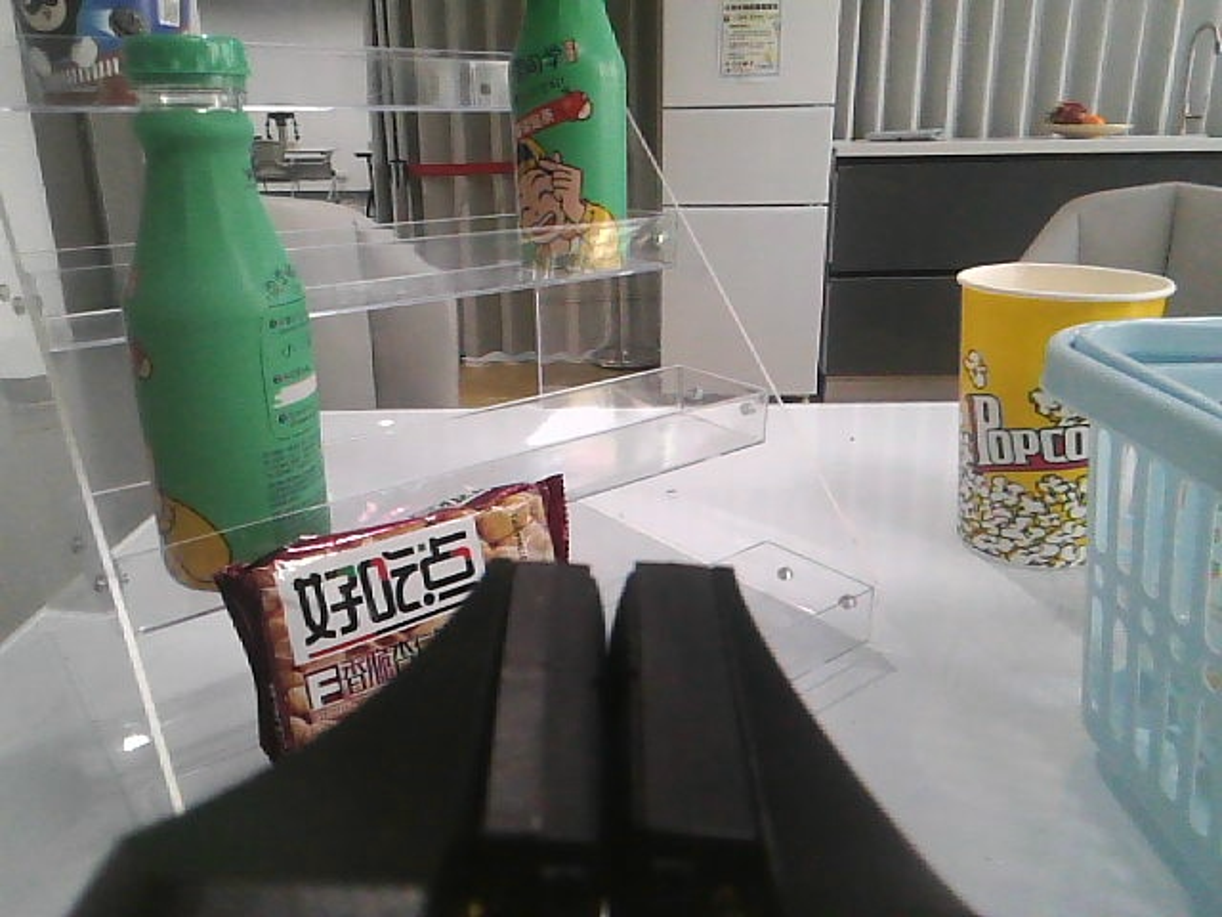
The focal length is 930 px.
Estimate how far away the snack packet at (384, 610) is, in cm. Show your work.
True size ≈ 14.1 cm
Edge pixels: (251, 663), (565, 539)
Size in the image = sqrt((565 - 251)^2 + (663 - 539)^2) = 338 px
Distance from the camera = focal length * true size / size in the image = 930 * 14.1 / 338 = 38.8 cm
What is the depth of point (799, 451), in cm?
78.6
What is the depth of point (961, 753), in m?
0.409
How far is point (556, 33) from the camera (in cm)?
50.9
